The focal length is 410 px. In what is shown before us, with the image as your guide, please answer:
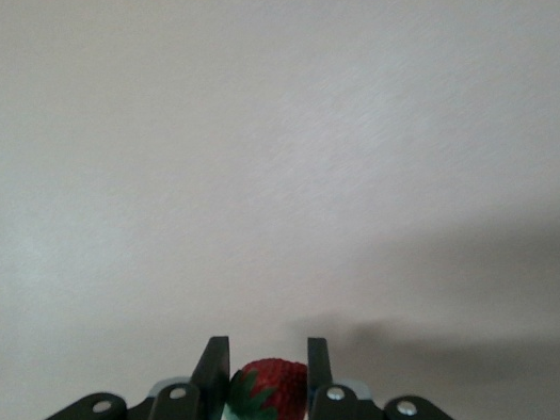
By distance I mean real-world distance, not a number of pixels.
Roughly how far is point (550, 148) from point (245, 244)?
0.149m

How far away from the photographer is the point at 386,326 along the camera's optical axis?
0.638 feet

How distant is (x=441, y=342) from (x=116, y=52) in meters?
0.241

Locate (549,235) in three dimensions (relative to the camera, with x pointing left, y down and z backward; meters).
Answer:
(-0.112, 0.010, -0.165)

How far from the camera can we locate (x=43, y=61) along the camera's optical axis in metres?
0.276

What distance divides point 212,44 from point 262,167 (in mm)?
73

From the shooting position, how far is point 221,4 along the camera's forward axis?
0.220 m

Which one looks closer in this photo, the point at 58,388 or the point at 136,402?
the point at 136,402

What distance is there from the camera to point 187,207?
0.237m

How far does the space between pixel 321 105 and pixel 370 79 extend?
0.086ft

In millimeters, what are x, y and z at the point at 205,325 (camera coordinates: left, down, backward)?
(42, 66, -237)

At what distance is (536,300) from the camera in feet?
0.552

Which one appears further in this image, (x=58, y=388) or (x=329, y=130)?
(x=58, y=388)

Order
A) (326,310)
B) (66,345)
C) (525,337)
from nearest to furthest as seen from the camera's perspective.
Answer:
1. (525,337)
2. (326,310)
3. (66,345)

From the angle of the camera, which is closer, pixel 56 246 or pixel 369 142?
pixel 369 142

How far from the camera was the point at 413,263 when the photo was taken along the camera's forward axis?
18.8 centimetres

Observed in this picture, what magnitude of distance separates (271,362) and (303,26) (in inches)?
6.13

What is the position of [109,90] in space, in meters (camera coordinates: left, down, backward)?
(0.104, -0.073, -0.255)

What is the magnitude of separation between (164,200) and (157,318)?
0.235 feet

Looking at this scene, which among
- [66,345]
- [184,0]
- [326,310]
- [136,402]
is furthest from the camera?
[66,345]

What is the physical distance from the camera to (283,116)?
20.9 cm

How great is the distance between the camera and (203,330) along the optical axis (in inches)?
9.37

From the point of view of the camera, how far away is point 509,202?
170 mm
